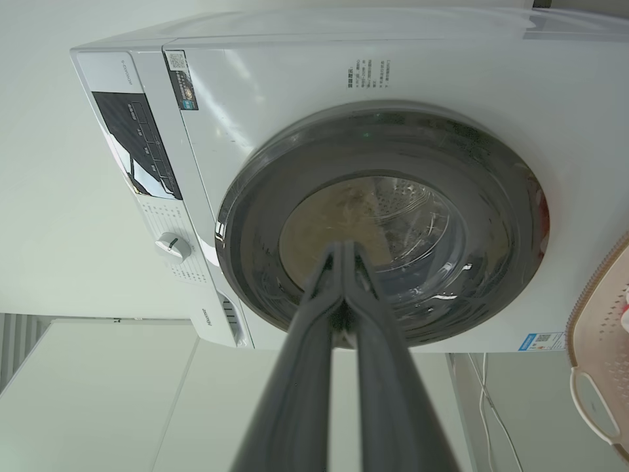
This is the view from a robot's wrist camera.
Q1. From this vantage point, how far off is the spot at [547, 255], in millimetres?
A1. approximately 500 millimetres

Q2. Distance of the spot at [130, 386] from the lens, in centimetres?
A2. approximately 143.9 centimetres

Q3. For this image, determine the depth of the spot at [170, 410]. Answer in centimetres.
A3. approximately 134.9 centimetres

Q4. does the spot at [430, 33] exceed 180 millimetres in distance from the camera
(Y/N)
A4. Y

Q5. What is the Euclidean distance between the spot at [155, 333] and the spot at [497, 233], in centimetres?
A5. approximately 166.8 centimetres

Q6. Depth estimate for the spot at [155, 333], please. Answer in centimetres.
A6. approximately 165.0 centimetres

